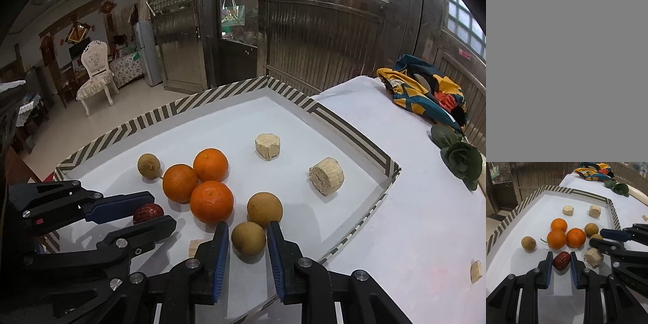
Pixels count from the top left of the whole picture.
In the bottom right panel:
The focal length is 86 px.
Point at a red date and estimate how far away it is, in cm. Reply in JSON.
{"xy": [561, 261], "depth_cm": 10.7}
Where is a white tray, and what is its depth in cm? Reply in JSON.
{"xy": [506, 221], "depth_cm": 14.7}
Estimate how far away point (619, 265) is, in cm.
6.6
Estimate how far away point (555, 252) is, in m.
0.145
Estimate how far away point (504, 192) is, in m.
1.088
